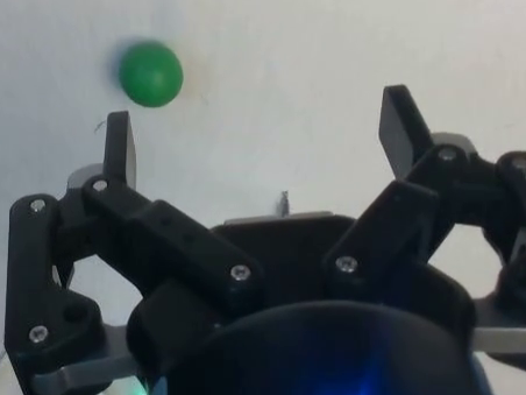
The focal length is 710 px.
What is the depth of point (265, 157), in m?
0.55
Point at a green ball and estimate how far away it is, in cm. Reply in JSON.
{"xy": [150, 73], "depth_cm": 46.0}
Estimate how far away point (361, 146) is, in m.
0.54
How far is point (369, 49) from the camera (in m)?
0.49
